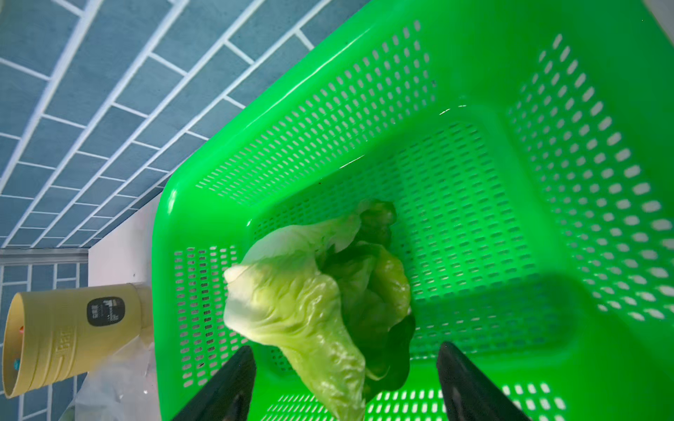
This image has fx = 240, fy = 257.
Q: I need to know which of the cabbage at (291, 302) and the basket at (474, 55) is closer to the gripper fingertips. Return JSON.
A: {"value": "cabbage"}
